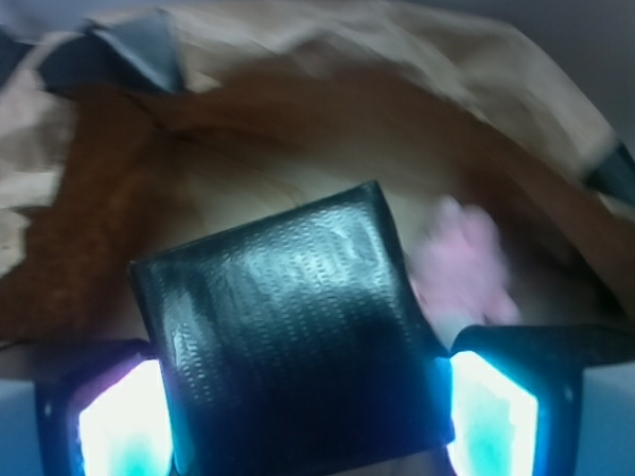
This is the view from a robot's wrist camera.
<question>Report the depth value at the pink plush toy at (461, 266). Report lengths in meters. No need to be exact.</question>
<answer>Close to 0.15 meters.</answer>
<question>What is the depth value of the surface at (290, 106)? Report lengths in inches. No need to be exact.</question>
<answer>7 inches.</answer>
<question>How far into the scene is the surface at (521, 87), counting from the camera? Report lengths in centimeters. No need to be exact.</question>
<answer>Estimated at 10 centimeters.</answer>
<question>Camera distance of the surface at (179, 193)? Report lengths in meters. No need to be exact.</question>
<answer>I'd say 0.19 meters.</answer>
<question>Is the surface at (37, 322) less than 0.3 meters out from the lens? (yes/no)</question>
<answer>yes</answer>
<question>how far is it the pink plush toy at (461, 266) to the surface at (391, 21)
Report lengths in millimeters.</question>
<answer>approx 101 millimeters</answer>
